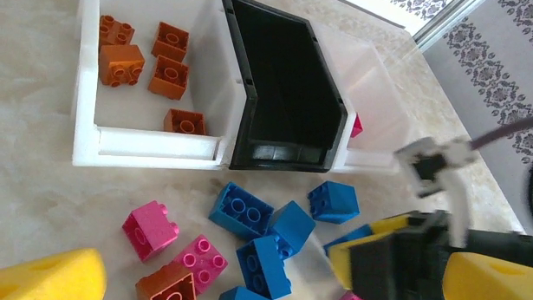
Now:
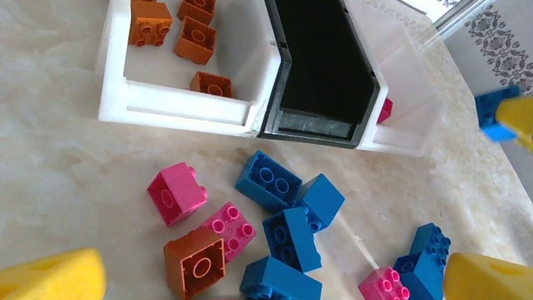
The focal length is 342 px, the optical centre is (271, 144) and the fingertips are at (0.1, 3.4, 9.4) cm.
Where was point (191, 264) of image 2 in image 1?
[162, 299]
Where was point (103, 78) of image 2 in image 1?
[75, 126]
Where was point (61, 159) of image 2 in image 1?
[37, 203]
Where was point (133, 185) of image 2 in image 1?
[108, 224]
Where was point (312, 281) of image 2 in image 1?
out of view
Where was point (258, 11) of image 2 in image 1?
[225, 50]
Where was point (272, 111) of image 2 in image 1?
[241, 145]
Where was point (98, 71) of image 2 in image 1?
[72, 117]
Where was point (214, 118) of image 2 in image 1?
[185, 154]
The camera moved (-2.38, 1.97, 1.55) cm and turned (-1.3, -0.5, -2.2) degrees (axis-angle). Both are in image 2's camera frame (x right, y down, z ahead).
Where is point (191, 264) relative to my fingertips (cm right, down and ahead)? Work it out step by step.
In image 1: (162, 299)
Lens distortion: small
Corrected for the turn = (162, 299) rotated by (1.3, 0.5, 2.2) degrees = (161, 285)
Shift in x = 161 − 191 = -30 px
Pixels from centre = 161 − 271 = -110 px
Depth = (focal length × move right − pixels from centre × move ahead) / shift = (342 × (-2.38) − (-110) × 1.55) / (-30) = (-813.96 − (-170.5)) / (-30) = -643.46 / (-30) = 21.4 cm
Right of the camera = (x − centre x) × depth / focal length = (191 − 271) × 21.4 / 342 = -5.0 cm
Down from the camera = (y − centre y) × depth / focal length = (264 − 144) × 21.4 / 342 = 7.5 cm
Offset = (right, down, depth) − fingertips = (-5.0, 7.5, 21.4) − (0.1, 3.4, 9.4) = (-5.1, 4.1, 12.0) cm
Between the fingers? no
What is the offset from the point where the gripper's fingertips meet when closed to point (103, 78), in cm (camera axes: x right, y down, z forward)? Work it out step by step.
In image 1: (75, 126)
Lens distortion: small
Corrected for the turn = (75, 126) rotated by (1.3, 0.5, 2.2) degrees = (80, 111)
Shift in y = 111 − 78 = 33 px
Pixels from centre = 111 − 144 = -33 px
Depth = (focal length × move down − pixels from centre × move ahead) / shift = (342 × 1.97 − (-33) × 1.55) / 33 = (673.74 − (-51.15)) / 33 = 724.89 / 33 = 22.0 cm
Right of the camera = (x − centre x) × depth / focal length = (103 − 271) × 22.0 / 342 = -10.8 cm
Down from the camera = (y − centre y) × depth / focal length = (78 − 144) × 22.0 / 342 = -4.2 cm
Offset = (right, down, depth) − fingertips = (-10.8, -4.2, 22.0) − (0.1, 3.4, 9.4) = (-10.9, -7.6, 12.6) cm
Between the fingers? no
